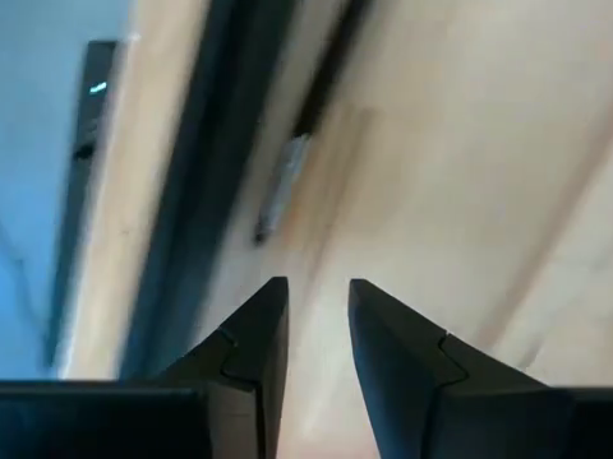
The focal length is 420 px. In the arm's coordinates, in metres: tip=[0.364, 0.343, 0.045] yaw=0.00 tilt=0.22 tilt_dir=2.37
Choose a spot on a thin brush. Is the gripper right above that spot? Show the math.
Thin brush: at (284, 189)
Going straight down, the gripper lands at: (326, 283)
Error right in the image ≈ -0.012 m
Error up in the image ≈ 0.029 m
Image right, in the arm's axes = (cos(yaw), sin(yaw)) = (cos(0.00), sin(0.00)) = (1.000, 0.000)
Image up, in the arm's axes = (-sin(yaw), cos(yaw)) = (0.000, 1.000)
Move = error right · image right + error up · image up = -0.012 · (1.000, 0.000) + 0.029 · (0.000, 1.000) = (-0.012, 0.029) m
Target = tip + move = (0.364, 0.343) + (-0.012, 0.029) = (0.352, 0.372) m
Length of the move = √((-0.012)² + 0.029²) = 0.031 m
Lined up (within 0.02 m)? 0.031 ≥ 0.02, so no
